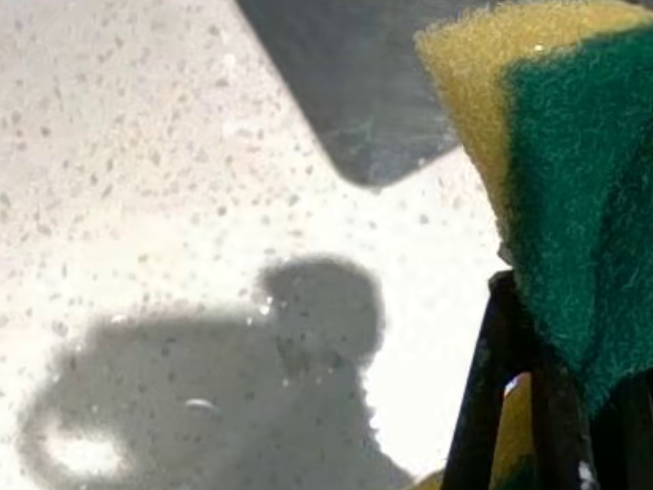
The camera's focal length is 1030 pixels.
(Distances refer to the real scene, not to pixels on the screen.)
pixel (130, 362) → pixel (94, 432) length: 3 cm
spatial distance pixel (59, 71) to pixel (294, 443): 15 cm
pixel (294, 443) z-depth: 36 cm
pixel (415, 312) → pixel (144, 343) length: 9 cm
